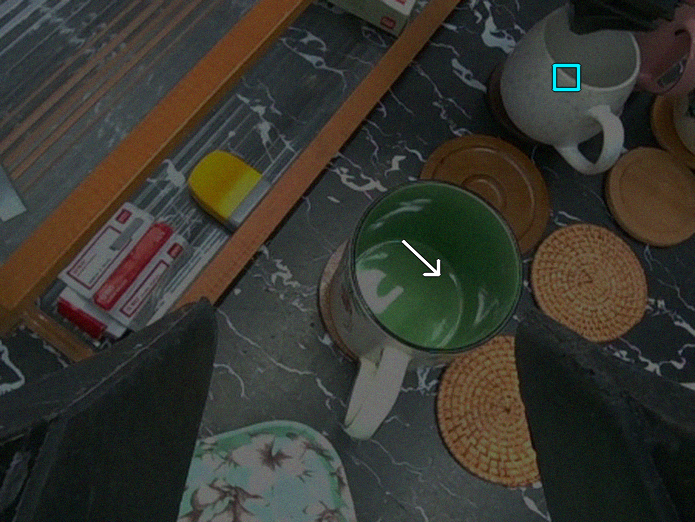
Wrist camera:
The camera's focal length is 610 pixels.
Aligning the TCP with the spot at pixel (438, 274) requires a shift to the right.
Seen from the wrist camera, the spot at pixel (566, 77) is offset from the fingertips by 13.9 cm to the right.
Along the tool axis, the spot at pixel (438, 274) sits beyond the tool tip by 18.7 cm.
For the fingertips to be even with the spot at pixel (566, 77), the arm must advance 28.5 cm.
